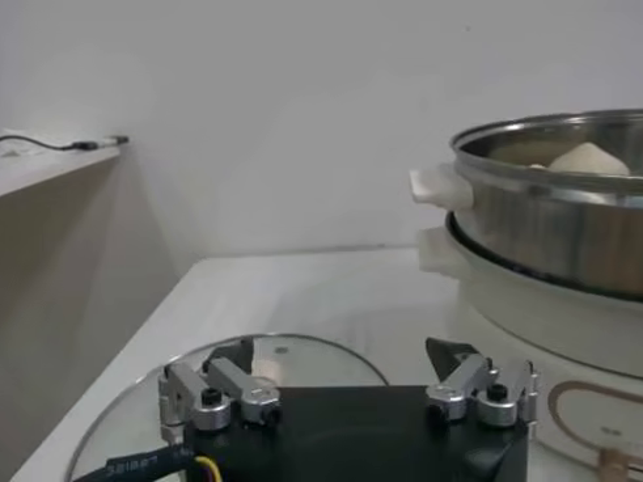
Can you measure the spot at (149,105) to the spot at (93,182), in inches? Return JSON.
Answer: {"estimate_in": 6.5}
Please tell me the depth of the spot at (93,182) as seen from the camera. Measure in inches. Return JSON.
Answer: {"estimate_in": 27.9}
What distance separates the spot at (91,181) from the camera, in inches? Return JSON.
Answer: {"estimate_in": 27.9}
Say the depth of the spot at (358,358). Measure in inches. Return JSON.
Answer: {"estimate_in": 17.4}
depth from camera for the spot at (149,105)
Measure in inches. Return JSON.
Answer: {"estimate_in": 26.1}
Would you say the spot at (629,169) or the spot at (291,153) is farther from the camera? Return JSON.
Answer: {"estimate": "spot at (291,153)"}
